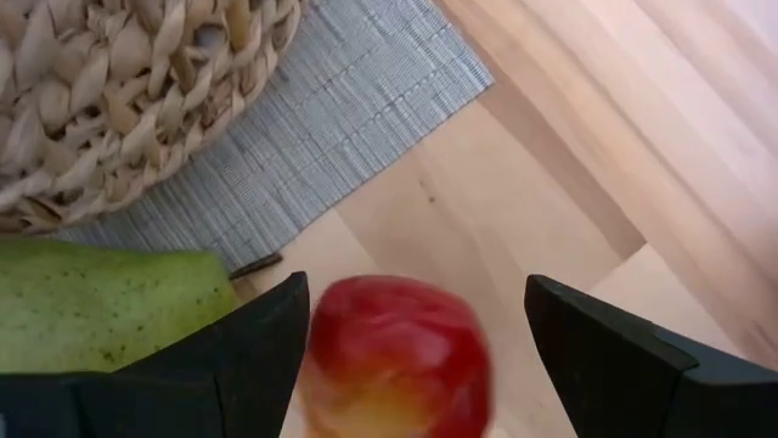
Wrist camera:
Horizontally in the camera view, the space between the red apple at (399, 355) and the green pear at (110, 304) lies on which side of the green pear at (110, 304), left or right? Right.
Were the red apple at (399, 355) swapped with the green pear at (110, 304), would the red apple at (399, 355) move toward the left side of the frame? Yes.
